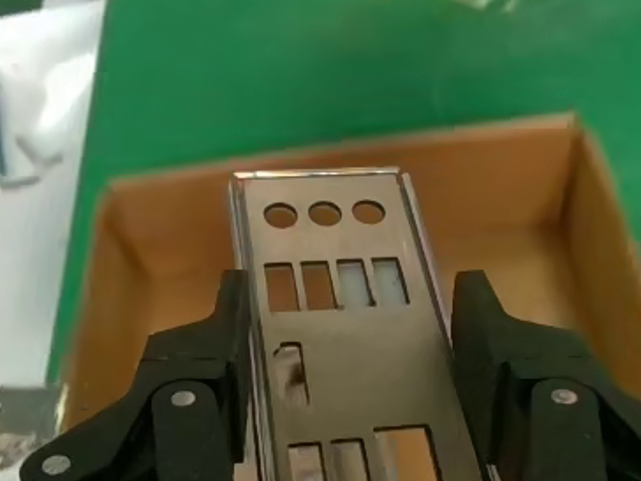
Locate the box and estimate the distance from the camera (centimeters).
(159, 228), 30.2 cm
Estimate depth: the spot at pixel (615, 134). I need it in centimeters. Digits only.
33.4
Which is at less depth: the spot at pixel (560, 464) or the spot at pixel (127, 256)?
spot at pixel (560, 464)
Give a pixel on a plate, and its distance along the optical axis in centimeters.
(381, 365), 16.4 cm
